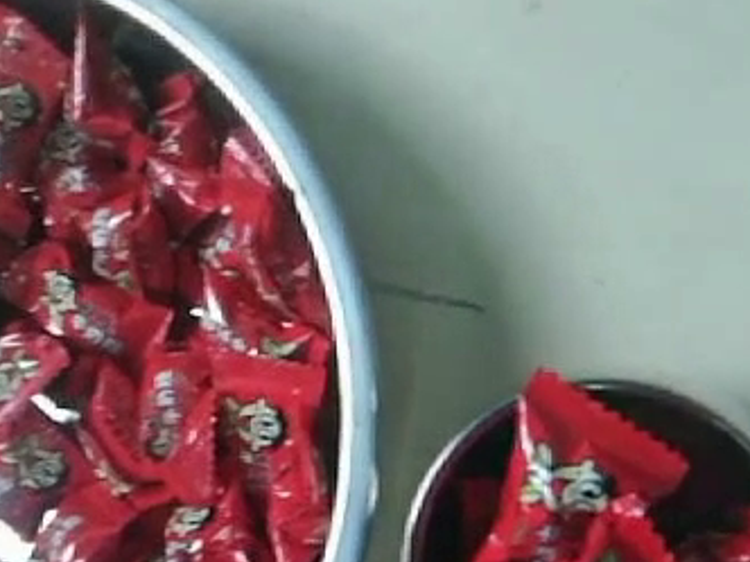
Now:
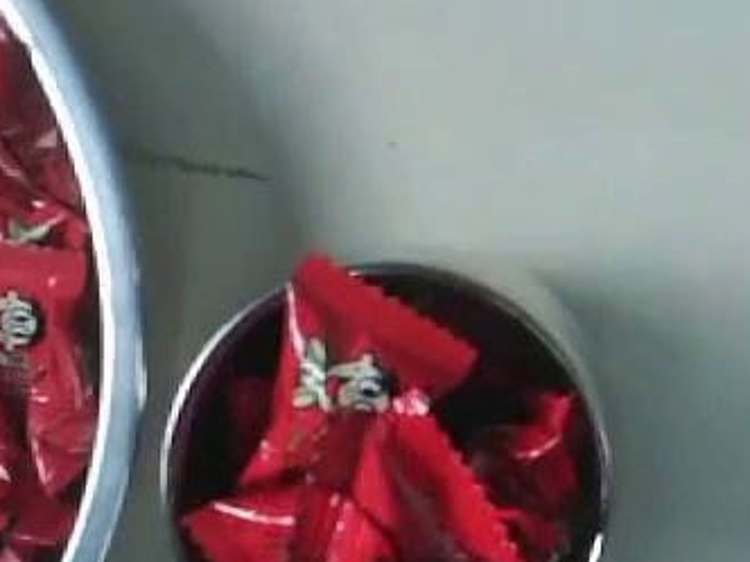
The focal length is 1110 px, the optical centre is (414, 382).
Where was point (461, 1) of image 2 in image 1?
[670, 152]
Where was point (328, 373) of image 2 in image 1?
[553, 475]
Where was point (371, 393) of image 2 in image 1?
[592, 495]
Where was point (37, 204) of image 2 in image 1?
[287, 324]
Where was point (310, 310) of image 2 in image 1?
[538, 418]
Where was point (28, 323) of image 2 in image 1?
[272, 428]
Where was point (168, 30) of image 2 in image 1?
[405, 176]
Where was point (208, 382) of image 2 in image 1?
[445, 481]
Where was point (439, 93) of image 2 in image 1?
[647, 233]
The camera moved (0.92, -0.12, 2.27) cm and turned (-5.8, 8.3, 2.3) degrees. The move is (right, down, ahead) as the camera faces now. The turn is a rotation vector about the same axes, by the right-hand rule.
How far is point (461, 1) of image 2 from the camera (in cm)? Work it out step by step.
In image 1: (670, 152)
Lens distortion: small
Corrected for the turn = (670, 152) rotated by (5.8, -8.3, -2.3) degrees = (498, 31)
Disparity in x = 498 − 461 = 37 px
Pixels from centre = 498 − 414 = 84 px
Depth = (focal length × move right − pixels from centre × move ahead) / disparity = (1110 × 0.92 − 84 × 2.27) / 37 = (1021.2 − 190.68) / 37 = 830.52 / 37 = 22.4 cm
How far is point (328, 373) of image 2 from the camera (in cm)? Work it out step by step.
In image 1: (553, 475)
Lens distortion: small
Corrected for the turn = (553, 475) rotated by (5.8, -8.3, -2.3) degrees = (393, 360)
Disparity in x = 393 − 328 = 65 px
Pixels from centre = 393 − 414 = -21 px
Depth = (focal length × move right − pixels from centre × move ahead) / disparity = (1110 × 0.92 − (-21) × 2.27) / 65 = (1021.2 − (-47.67)) / 65 = 1068.87 / 65 = 16.4 cm
